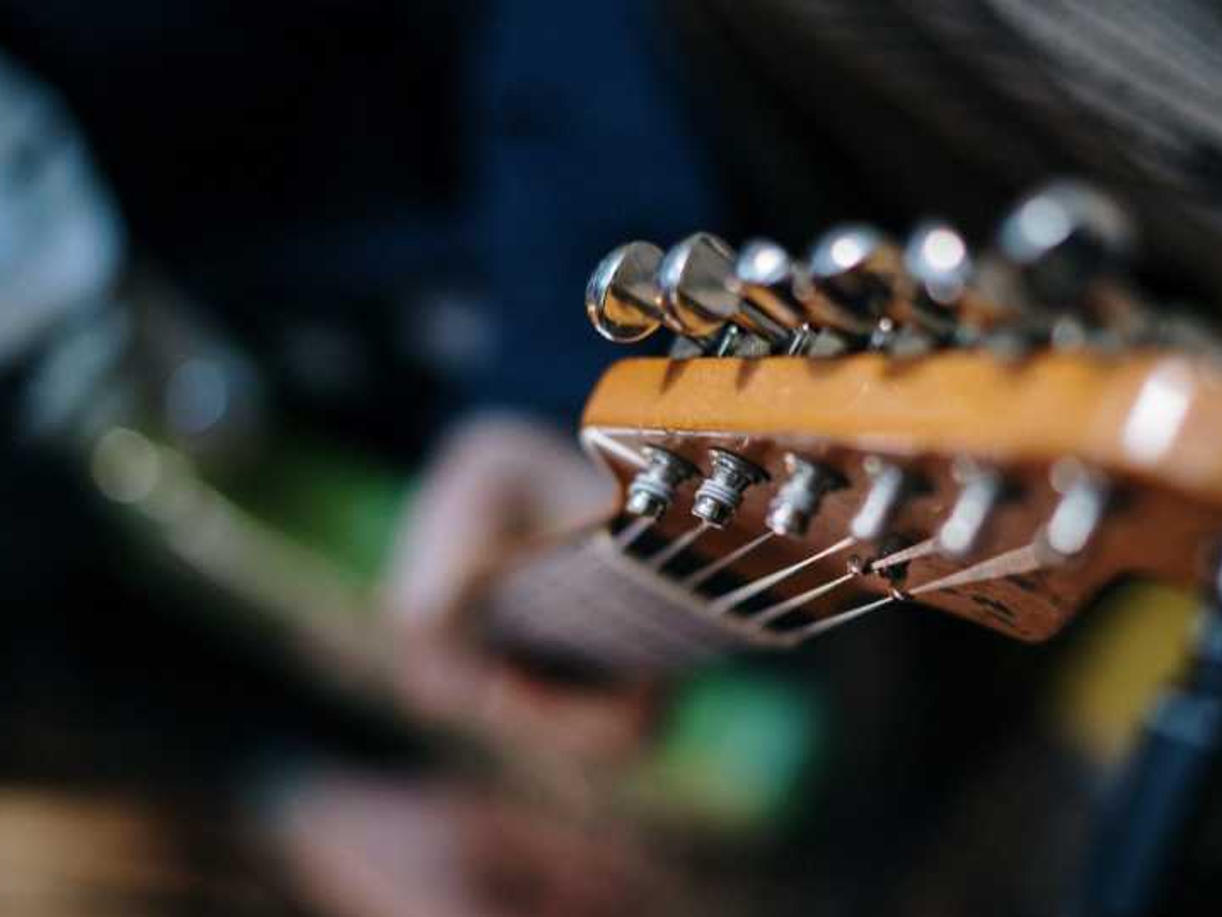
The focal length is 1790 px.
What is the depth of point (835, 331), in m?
0.308
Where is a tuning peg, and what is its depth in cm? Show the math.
Pixel: (1067, 241)
Edges: (1004, 256), (1134, 224)
Size in the image = sqrt((1134 - 1004)^2 + (256 - 224)^2) = 134 px
Actual size ≈ 2.0 cm
Distance from the camera = focal length * actual size / size in the image = 1790 * 2.0 / 134 = 26.7 cm
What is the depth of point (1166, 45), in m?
0.379
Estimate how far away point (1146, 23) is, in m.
0.378
